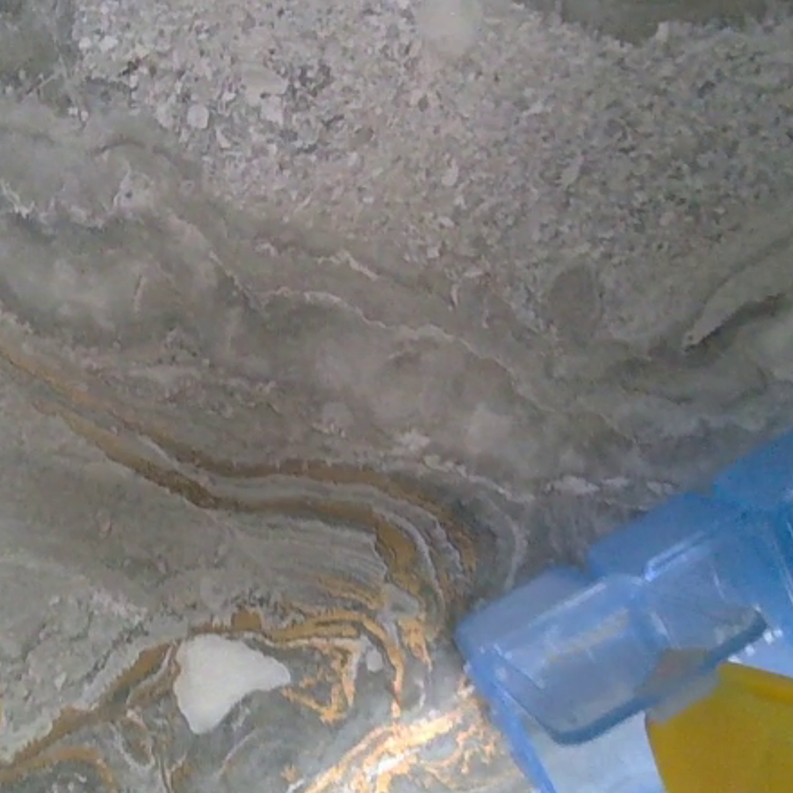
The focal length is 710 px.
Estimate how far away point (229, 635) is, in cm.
13.4
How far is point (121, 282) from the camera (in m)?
0.124
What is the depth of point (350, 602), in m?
0.135
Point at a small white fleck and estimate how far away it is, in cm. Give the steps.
Location: (222, 678)
Endpoints: (176, 699), (256, 649)
Apparent size = √((256 - 176)² + (699 - 649)²) = 94 px
True size ≈ 1.8 cm
Distance from the camera = focal length × true size / apparent size = 710 × 1.8 / 94 = 13.6 cm
